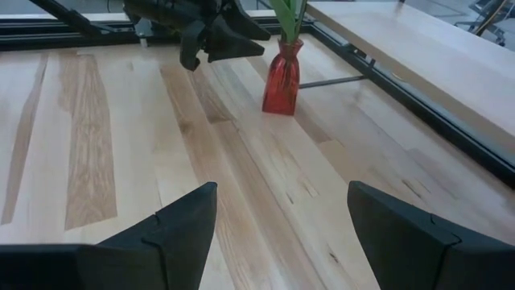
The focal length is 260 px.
1. What's the forward offset of the red vase from the fingertips along the tool axis (inches)?
About 12 in
